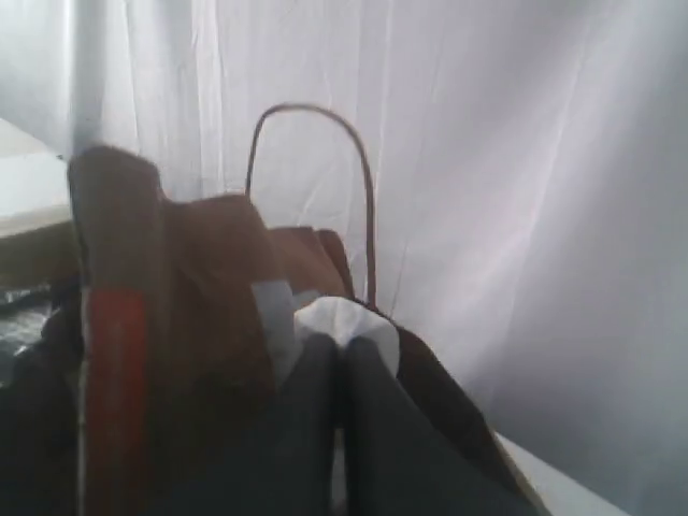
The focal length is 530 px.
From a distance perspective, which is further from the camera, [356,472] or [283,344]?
[283,344]

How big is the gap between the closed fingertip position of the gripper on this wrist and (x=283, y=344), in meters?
0.018

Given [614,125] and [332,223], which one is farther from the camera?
[332,223]

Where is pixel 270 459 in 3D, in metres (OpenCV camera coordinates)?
(-0.010, 0.029, 0.070)

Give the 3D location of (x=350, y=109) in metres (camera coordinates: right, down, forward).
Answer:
(0.010, -0.155, 0.647)

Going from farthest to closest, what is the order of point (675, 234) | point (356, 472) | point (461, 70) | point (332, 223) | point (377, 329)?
point (332, 223) → point (461, 70) → point (675, 234) → point (377, 329) → point (356, 472)

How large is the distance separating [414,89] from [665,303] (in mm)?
322

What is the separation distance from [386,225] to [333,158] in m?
0.113

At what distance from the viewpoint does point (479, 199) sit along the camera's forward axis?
1.858 ft

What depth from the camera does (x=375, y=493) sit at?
0.212ft

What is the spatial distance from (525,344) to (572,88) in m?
0.269

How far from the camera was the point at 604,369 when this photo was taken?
52.9 centimetres

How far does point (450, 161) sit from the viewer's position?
57.7 centimetres

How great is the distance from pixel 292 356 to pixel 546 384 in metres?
0.518

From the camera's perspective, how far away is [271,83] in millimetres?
722

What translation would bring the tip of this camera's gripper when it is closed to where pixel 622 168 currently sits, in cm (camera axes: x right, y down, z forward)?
(24.5, -9.1, 34.6)

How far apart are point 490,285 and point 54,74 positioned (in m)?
0.893

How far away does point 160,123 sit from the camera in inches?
36.14

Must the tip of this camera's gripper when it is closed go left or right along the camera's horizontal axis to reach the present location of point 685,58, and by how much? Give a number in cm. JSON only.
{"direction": "right", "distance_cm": 26.8}

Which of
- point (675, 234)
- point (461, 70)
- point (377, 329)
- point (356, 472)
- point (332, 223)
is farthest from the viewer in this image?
point (332, 223)

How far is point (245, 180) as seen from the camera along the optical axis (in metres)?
0.815

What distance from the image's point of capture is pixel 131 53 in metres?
0.890

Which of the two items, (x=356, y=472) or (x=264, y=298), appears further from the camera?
(x=264, y=298)

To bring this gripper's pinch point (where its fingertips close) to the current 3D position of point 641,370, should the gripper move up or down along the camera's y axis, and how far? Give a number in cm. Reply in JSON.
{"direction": "down", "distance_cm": 9.5}

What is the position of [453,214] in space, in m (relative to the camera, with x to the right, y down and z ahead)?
(0.123, -0.024, 0.594)

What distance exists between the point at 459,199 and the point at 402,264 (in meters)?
0.123

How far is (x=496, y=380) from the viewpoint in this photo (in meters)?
0.615
